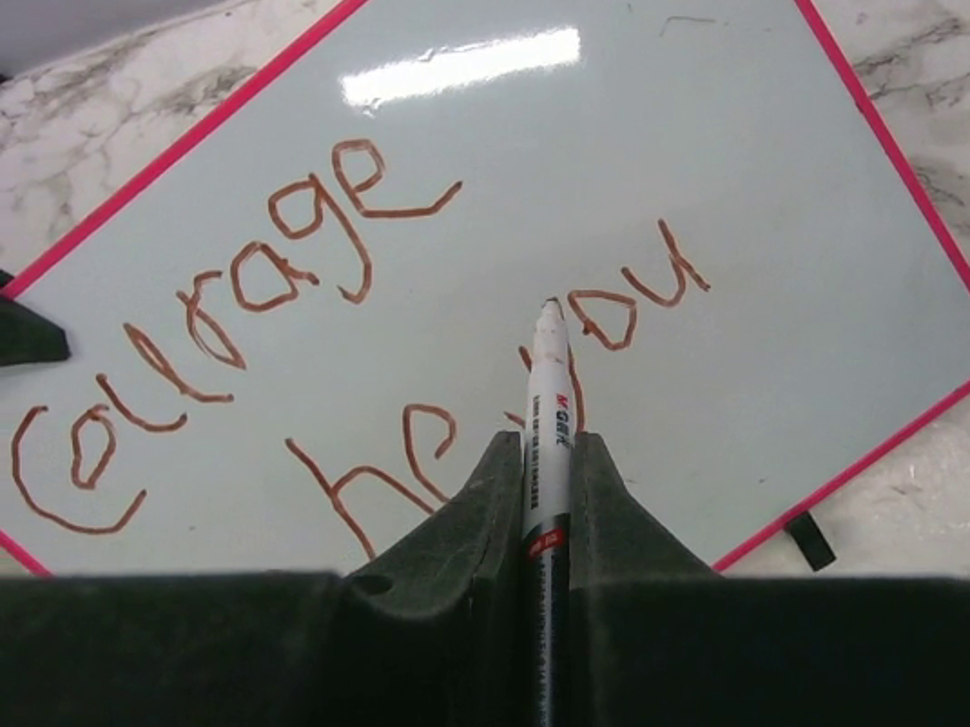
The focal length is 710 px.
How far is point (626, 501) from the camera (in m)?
0.103
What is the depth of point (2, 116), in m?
0.649
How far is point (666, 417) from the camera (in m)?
0.327
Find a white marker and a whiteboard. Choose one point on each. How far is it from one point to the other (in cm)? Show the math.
White marker: at (550, 387), depth ≈ 15.3 cm
Whiteboard: at (606, 115), depth ≈ 30.3 cm
Gap across the image ≈ 11.1 cm
Depth gap = 30.3 - 15.3 = 15.0 cm
Total distance = √(gap across the image² + depth gap²) = √(11.1² + 15.0²) = 18.7 cm
